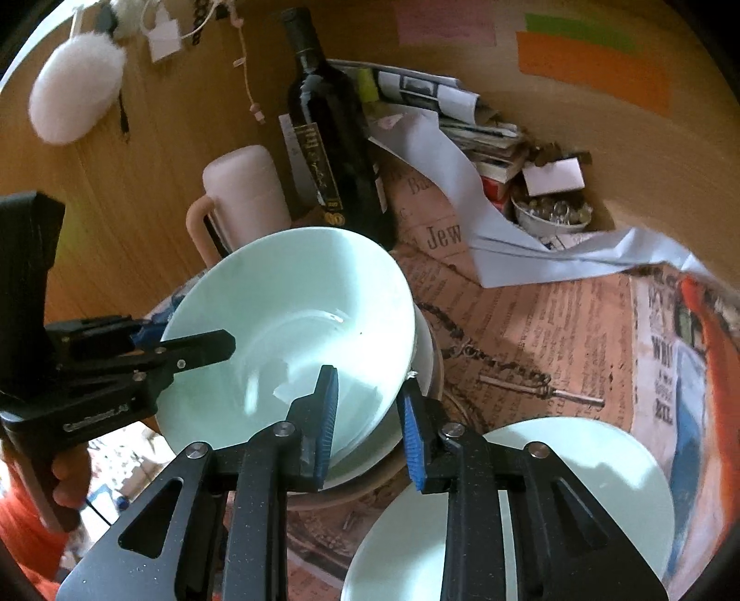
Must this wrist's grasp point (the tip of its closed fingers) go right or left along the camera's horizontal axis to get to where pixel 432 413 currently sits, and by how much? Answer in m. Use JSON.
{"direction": "right", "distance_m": 0.022}

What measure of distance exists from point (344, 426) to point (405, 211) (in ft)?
0.752

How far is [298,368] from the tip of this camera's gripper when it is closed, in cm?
5.3

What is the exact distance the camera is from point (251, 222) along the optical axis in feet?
0.913

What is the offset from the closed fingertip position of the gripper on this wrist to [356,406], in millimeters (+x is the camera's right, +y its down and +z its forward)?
(-4, 14, 8)

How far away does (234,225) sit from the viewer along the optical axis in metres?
0.276

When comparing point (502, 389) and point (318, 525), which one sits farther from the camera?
point (502, 389)

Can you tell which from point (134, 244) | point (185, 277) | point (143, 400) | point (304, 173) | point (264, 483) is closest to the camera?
point (264, 483)

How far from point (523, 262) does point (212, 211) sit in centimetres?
32.7

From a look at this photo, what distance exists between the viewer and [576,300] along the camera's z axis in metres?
0.218

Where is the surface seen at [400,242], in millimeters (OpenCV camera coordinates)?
(43, -73, 317)

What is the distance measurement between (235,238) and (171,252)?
88 millimetres

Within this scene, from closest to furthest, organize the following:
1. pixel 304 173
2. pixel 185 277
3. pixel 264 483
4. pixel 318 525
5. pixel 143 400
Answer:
pixel 264 483 → pixel 143 400 → pixel 318 525 → pixel 185 277 → pixel 304 173

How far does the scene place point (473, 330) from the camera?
0.716ft

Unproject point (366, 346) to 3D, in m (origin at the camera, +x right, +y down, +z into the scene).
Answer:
(0.002, 0.022, 0.157)

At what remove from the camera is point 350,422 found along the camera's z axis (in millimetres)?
131

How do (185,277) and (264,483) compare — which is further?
(185,277)

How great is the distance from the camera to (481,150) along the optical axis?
0.809 feet

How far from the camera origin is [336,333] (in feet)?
0.558

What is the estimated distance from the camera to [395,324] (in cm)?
13.4

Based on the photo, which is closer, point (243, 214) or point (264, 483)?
point (264, 483)

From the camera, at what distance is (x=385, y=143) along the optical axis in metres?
0.252

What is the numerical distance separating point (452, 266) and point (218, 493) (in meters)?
0.259

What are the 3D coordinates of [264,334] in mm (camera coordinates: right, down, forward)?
(-65, 18, 182)

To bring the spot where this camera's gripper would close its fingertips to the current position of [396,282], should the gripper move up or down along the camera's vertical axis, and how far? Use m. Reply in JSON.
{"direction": "up", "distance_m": 0.048}

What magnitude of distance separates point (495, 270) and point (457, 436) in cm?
22.5

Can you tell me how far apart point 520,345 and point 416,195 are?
0.179 metres
